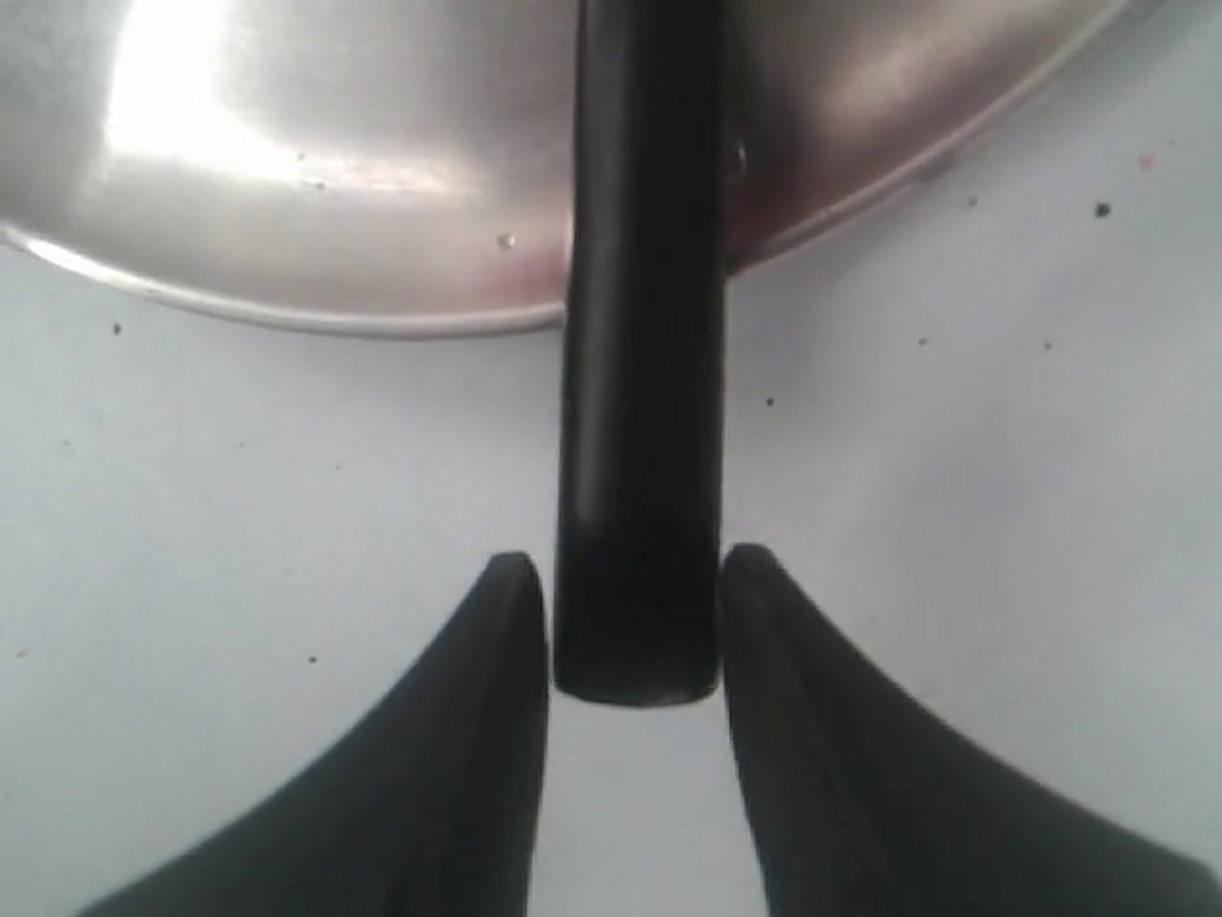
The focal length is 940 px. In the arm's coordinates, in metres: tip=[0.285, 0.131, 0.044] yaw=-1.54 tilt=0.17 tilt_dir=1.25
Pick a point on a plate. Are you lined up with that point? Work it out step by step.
Plate: at (346, 213)
Going straight down, the gripper lands at: (621, 679)
Error right in the picture ≈ -0.050 m
Error up in the picture ≈ 0.054 m
Picture right, in the arm's axes = (cos(yaw), sin(yaw)) = (cos(-1.54), sin(-1.54)) = (0.031, -1.000)
Picture up, in the arm's axes = (-sin(yaw), cos(yaw)) = (1.000, 0.031)
Move = error right × picture right + error up × picture up = -0.050 × (0.031, -1.000) + 0.054 × (1.000, 0.031) = (0.052, 0.052) m
New position = tip + move = (0.285, 0.131) + (0.052, 0.052) = (0.337, 0.183) m
Length of the move = √(0.052² + 0.052²) = 0.074 m
Lined up (within 0.02 m)? 0.074 ≥ 0.02, so no
